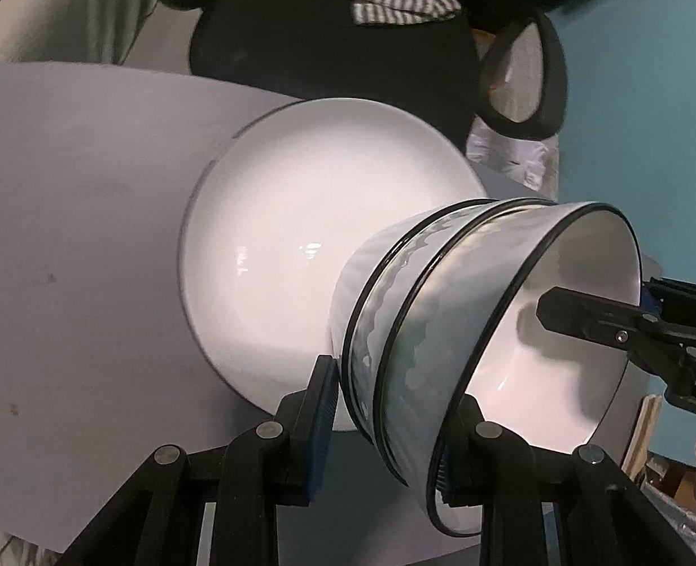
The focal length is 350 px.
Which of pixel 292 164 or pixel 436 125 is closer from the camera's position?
pixel 292 164

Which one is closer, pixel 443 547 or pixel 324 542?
pixel 324 542

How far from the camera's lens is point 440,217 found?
10.9 centimetres

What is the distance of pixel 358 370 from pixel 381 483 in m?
0.198

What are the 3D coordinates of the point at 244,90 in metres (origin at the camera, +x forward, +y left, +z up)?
(0.191, 0.069, 0.123)

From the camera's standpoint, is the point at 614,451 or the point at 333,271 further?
the point at 614,451

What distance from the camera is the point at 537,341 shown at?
0.148m

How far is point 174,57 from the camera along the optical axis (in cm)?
73.1

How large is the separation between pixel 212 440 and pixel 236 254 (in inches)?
4.95

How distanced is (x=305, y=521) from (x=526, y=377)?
0.205 metres

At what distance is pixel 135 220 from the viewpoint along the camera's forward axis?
17.7cm

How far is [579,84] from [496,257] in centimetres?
87.3

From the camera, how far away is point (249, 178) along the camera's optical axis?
0.171 meters

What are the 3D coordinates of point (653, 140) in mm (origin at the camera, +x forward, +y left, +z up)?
(428, -583, 274)

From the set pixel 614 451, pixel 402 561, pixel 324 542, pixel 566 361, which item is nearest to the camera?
pixel 566 361

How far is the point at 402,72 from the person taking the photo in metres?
0.465

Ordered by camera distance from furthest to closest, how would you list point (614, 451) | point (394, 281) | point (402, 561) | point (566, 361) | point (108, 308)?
point (614, 451), point (402, 561), point (108, 308), point (566, 361), point (394, 281)

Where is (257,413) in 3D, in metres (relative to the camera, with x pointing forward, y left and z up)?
(0.212, 0.061, -0.086)

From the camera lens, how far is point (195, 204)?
0.485 ft

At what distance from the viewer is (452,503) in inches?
2.65

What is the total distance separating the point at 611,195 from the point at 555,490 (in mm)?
718

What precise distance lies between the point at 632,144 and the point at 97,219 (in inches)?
32.26

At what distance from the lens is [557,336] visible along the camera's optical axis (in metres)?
0.140
